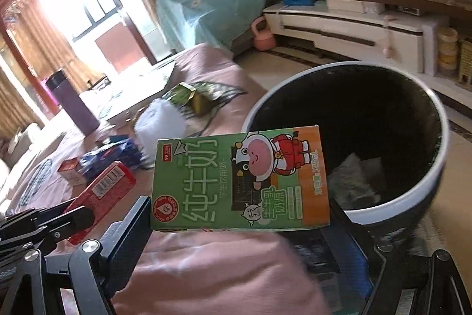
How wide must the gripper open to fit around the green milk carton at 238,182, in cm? Approximately 4.3 centimeters.
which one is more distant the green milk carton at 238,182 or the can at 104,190 The can.
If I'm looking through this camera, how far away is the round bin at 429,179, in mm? Approximately 113 millimeters.
